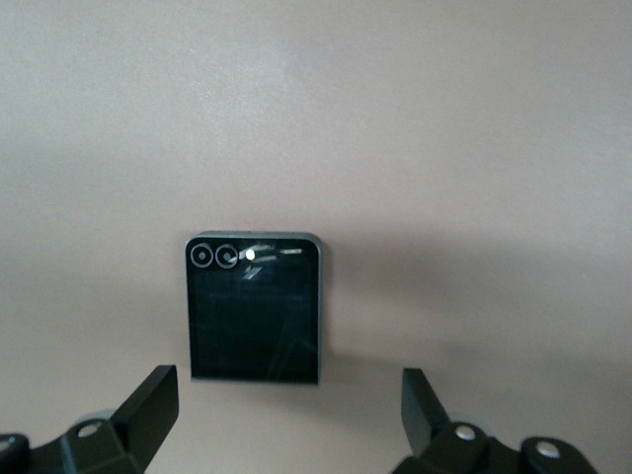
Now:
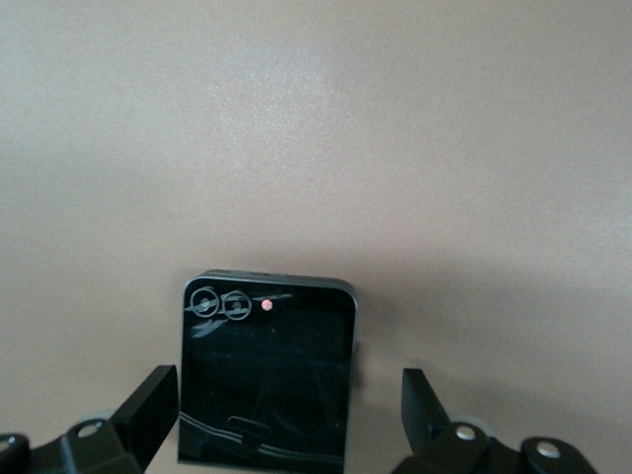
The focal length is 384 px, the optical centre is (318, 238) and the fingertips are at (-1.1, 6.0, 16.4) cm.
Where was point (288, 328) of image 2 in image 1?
[267, 273]
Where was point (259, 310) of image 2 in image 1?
[244, 259]
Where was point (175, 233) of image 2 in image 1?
[174, 203]
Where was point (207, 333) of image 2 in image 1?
[206, 280]
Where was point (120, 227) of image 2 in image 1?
[129, 202]
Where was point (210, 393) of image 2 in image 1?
[212, 325]
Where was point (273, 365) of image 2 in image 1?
[259, 301]
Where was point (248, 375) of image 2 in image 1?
[240, 310]
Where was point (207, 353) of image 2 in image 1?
[207, 295]
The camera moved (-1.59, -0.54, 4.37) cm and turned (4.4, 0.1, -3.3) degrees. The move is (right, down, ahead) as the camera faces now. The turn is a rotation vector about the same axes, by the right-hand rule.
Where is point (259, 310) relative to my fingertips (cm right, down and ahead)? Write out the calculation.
Same point in image 1: (244, 259)
Lens distortion: small
Without the rotation = (244, 259) rotated by (-4.4, -0.1, 3.3) degrees = (241, 284)
Disparity in y = 284 - 310 = -26 px
Pixels from centre = 284 - 238 = 46 px
Depth = (focal length * move down - pixels from centre * move ahead) / disparity = (384 * (-0.54) - 46 * 4.37) / (-26) = (-207.36 - 201.02) / (-26) = -408.38 / (-26) = 15.7 cm
Right of the camera = (x - centre x) * depth / focal length = (259 - 318) * 15.7 / 384 = -2.4 cm
Down from the camera = (y - centre y) * depth / focal length = (310 - 238) * 15.7 / 384 = 2.9 cm
From the fingertips = (right, down, depth) - fingertips = (-2.4, 2.9, 15.7) - (-1.1, 6.0, 16.4) = (-1.3, -3.1, -0.7) cm
Between the fingers? no
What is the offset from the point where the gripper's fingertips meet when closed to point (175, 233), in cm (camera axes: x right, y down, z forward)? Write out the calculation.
Same point in image 1: (174, 203)
Lens distortion: small
Without the rotation = (174, 203) rotated by (-4.4, -0.1, 3.3) degrees = (175, 224)
Disparity in y = 224 - 233 = -9 px, too small to triangulate
Estimated depth ~ 17.1 cm
Right of the camera = (x - centre x) * depth / focal length = (175 - 318) * 17.1 / 384 = -6.4 cm
Down from the camera = (y - centre y) * depth / focal length = (233 - 238) * 17.1 / 384 = -0.2 cm
From the fingertips = (right, down, depth) - fingertips = (-6.4, -0.2, 17.1) - (-1.1, 6.0, 16.4) = (-5.3, -6.2, 0.7) cm
Between the fingers? no
